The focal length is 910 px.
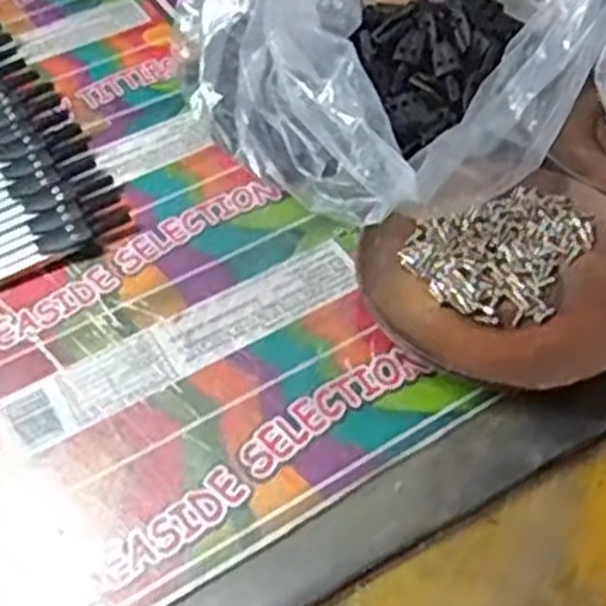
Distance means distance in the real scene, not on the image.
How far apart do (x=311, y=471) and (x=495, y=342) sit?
0.278 feet

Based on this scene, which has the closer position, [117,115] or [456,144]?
[456,144]

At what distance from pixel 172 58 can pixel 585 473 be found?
0.974 feet

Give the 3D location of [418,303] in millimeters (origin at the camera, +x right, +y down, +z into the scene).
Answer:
(45, 0, 359)

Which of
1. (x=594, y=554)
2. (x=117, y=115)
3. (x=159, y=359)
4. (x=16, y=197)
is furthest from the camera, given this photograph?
(x=117, y=115)

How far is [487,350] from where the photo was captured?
1.121ft

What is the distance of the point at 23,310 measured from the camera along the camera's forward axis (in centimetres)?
37.9

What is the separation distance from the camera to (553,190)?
0.389m

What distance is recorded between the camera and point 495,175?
0.379m

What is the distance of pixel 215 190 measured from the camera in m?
0.418

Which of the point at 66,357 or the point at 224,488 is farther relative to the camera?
the point at 66,357

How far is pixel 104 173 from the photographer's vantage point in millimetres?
421

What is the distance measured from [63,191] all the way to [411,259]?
16.1 cm

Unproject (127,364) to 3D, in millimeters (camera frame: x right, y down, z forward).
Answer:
(-68, 23, 358)

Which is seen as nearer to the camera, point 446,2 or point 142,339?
point 142,339

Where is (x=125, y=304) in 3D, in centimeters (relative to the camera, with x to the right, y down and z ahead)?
(-7.3, 0.0, 37.8)

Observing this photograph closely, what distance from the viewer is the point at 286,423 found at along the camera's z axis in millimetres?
338

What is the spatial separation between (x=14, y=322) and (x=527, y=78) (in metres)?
0.256

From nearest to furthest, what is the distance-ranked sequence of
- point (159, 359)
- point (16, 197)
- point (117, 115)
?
point (159, 359), point (16, 197), point (117, 115)

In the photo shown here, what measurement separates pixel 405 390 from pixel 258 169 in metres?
0.130

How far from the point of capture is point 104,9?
20.32 inches

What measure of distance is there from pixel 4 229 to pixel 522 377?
0.229 meters

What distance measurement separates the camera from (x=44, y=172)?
41.7 cm
